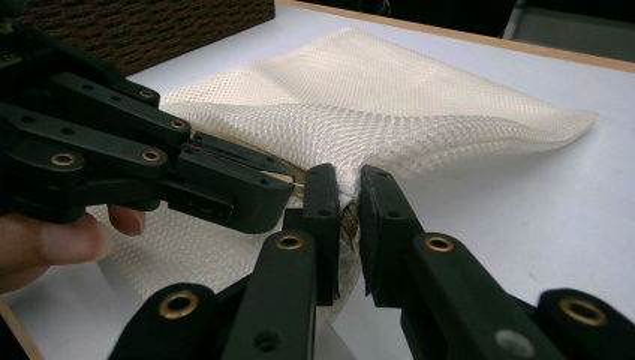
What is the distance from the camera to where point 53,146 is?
93mm

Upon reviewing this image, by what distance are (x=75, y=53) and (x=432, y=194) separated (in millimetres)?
206

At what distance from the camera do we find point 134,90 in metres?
0.130

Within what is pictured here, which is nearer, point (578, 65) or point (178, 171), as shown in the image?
point (178, 171)

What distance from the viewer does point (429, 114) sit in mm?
289

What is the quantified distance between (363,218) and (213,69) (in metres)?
0.341

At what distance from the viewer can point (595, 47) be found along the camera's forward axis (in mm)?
1262

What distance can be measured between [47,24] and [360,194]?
357mm

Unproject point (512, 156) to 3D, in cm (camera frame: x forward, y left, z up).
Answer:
(24.7, -14.9, 1.7)

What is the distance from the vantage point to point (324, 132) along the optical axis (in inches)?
5.97

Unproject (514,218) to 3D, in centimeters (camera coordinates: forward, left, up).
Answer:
(20.5, -12.5, -2.4)

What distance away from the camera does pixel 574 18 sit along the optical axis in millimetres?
1253

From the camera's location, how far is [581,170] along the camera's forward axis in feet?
0.772

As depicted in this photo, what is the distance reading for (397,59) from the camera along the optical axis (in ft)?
1.203

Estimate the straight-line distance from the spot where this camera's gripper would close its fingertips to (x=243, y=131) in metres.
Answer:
0.086

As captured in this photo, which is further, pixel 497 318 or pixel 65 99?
pixel 65 99

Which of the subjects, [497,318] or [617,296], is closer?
[497,318]

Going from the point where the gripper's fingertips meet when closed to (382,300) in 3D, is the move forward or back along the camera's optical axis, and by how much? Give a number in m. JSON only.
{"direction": "back", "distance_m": 0.031}

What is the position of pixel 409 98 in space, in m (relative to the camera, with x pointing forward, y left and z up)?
(0.309, -0.088, 0.077)

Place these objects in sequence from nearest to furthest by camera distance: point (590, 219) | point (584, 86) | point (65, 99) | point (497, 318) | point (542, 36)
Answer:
point (497, 318) < point (65, 99) < point (590, 219) < point (584, 86) < point (542, 36)

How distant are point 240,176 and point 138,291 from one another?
0.431 ft

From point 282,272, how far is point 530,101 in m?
0.317

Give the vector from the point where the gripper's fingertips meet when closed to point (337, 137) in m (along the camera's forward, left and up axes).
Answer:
(0.032, 0.000, 0.025)

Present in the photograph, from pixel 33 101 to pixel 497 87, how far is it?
34.5 centimetres

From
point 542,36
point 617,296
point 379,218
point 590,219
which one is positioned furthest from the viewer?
point 542,36

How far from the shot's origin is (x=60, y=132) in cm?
9.7

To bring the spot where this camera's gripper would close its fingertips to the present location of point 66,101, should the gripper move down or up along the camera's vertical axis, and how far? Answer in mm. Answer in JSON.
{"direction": "up", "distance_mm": 35}
